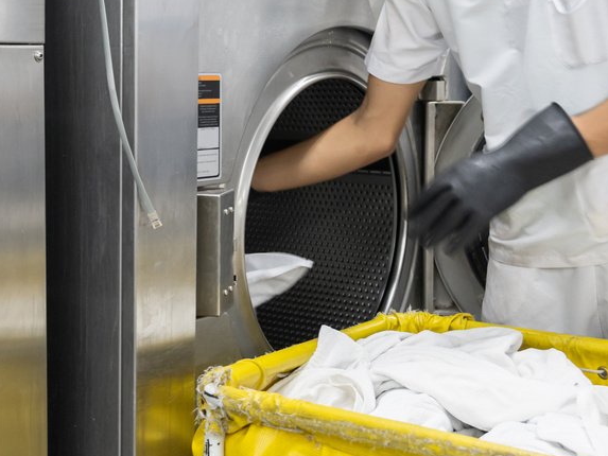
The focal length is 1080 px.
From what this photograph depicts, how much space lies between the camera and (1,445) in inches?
54.7

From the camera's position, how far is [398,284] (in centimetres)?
219

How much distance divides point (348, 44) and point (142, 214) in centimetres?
67

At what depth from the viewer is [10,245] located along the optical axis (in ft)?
4.47

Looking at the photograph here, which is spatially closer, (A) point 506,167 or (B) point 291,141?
(A) point 506,167

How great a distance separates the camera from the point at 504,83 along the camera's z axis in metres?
1.84

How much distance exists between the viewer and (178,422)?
1.59m

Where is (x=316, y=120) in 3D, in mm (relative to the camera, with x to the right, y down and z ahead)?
(24, -224, 2245)

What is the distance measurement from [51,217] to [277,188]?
0.50 m

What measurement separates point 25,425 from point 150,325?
0.70 feet

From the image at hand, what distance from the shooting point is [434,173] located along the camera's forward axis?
2167 millimetres

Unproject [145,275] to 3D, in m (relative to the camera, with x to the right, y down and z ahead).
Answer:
(-0.22, 0.06, 1.49)

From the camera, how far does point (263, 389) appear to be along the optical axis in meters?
1.51

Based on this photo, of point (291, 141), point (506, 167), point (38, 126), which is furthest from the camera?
point (291, 141)

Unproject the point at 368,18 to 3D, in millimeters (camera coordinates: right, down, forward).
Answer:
(118, -386, 1988)

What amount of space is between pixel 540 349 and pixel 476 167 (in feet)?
0.96

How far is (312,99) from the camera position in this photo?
2.21 m

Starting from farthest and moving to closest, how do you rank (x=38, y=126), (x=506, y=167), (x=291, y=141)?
(x=291, y=141) → (x=506, y=167) → (x=38, y=126)

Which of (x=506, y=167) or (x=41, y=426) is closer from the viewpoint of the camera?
(x=41, y=426)

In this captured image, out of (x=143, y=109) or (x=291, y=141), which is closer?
(x=143, y=109)

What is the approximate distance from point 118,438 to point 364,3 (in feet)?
3.00

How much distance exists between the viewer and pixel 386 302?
218 centimetres

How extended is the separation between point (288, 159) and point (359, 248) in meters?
0.42
